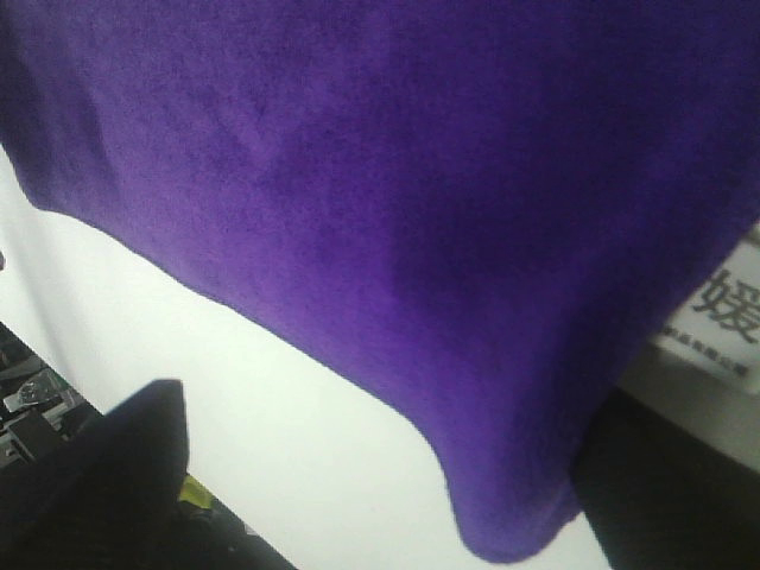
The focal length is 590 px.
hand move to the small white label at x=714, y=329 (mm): 47 to the right, then 33 up, then 25 back
